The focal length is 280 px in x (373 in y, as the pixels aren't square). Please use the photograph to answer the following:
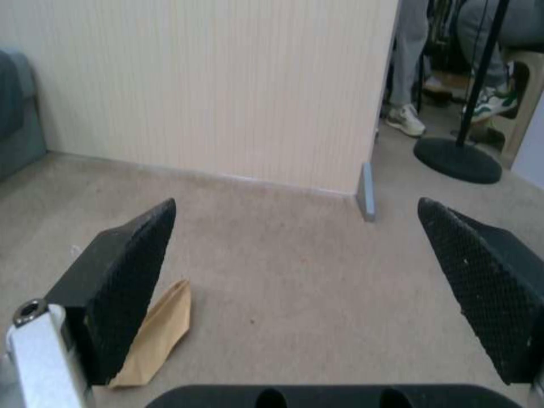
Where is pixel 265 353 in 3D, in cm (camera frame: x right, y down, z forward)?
(-1.2, 21.8, 53.3)

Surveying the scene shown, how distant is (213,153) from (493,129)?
1692mm

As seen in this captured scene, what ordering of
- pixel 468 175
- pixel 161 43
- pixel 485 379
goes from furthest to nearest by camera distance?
pixel 468 175 > pixel 161 43 > pixel 485 379

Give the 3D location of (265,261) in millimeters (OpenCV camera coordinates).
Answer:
(-17, 114, 733)

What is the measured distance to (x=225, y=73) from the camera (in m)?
0.92

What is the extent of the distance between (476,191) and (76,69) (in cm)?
162.6

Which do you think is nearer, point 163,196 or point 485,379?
point 485,379

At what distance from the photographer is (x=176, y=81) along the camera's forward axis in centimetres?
94.3

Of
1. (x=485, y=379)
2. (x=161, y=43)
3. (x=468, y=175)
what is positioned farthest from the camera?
(x=468, y=175)

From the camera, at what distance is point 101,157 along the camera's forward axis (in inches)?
42.48

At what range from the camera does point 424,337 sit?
59.6 cm

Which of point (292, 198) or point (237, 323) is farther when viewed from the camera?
point (292, 198)

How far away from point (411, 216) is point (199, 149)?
79.6 cm

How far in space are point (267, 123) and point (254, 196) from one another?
0.20 metres

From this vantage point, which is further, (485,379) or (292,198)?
(292,198)

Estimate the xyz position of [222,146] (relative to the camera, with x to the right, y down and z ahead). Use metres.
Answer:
(-0.183, -0.161, 1.023)

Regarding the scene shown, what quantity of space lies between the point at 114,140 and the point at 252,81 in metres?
0.56

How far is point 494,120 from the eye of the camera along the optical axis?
1.62 meters

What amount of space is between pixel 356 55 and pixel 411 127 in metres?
1.07

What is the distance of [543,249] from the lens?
0.91 meters

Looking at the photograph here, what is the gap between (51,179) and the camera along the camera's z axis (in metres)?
0.94

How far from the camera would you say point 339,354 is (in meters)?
0.55

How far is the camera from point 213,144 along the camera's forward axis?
1022 millimetres
